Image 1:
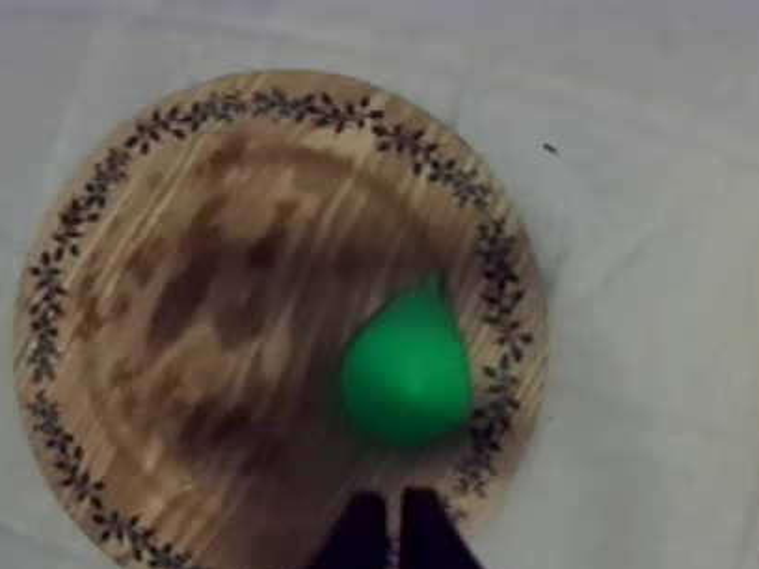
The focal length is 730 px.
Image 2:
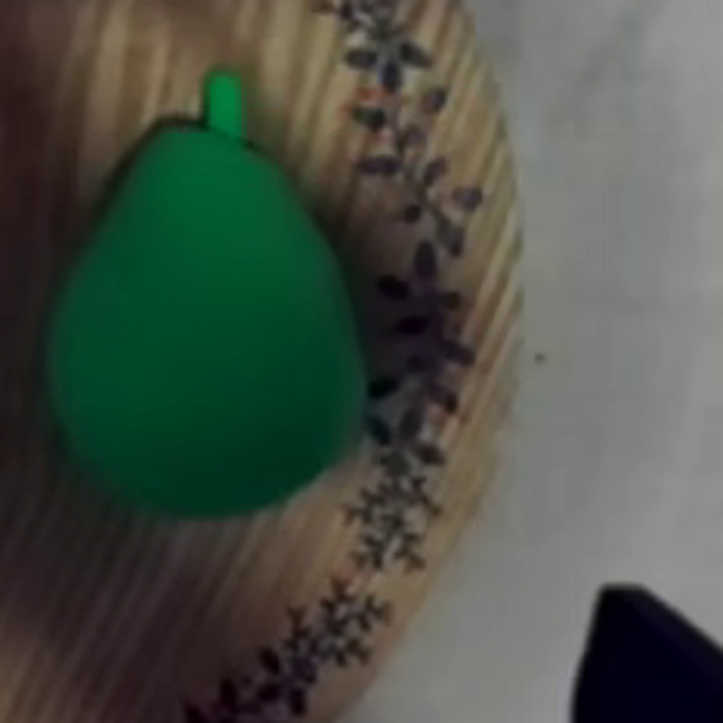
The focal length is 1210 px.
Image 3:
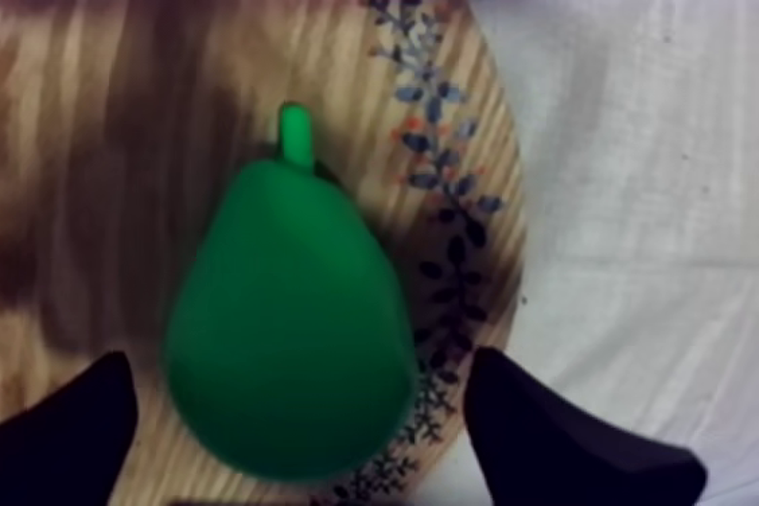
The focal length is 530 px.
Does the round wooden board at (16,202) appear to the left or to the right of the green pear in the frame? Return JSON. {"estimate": "left"}
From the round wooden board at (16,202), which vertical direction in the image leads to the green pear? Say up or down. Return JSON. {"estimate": "down"}
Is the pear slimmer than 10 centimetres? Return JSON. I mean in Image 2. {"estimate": true}
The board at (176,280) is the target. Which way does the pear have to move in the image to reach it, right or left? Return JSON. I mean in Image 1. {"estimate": "left"}
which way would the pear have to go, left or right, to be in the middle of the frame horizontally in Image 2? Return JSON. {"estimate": "right"}
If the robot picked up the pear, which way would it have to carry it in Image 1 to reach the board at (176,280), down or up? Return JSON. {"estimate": "up"}
